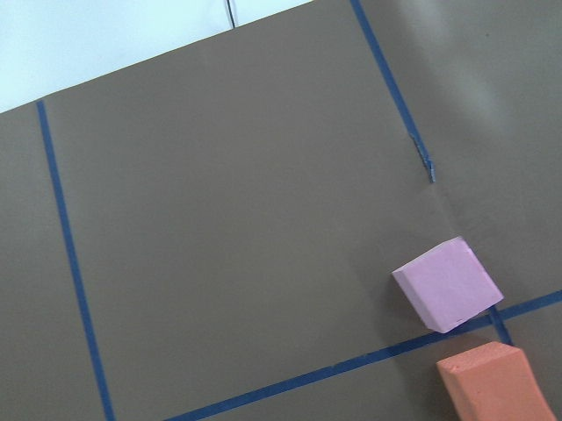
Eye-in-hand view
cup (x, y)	not visible
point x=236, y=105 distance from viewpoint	46.8 cm
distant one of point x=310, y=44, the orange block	point x=310, y=44
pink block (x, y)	x=448, y=285
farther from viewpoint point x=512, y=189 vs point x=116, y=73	point x=116, y=73
